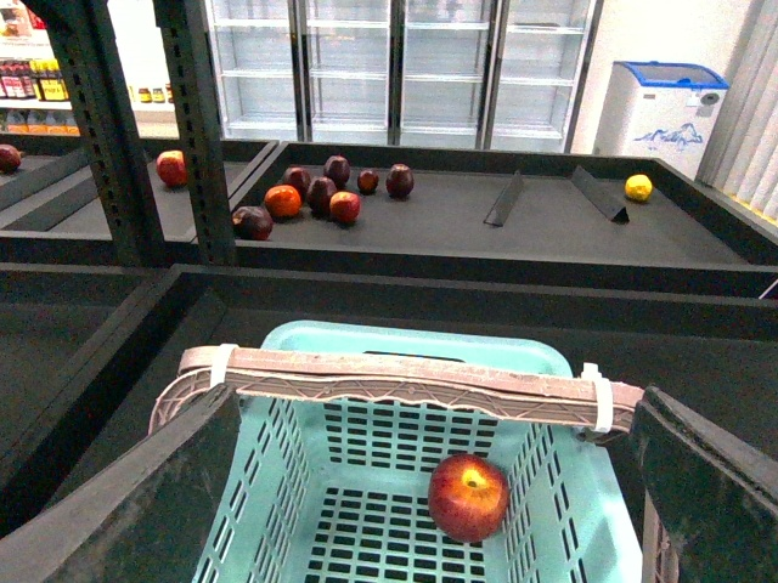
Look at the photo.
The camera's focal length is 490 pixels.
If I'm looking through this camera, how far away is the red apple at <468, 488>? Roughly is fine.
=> 18 inches.
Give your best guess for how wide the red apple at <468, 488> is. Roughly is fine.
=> 3 inches.
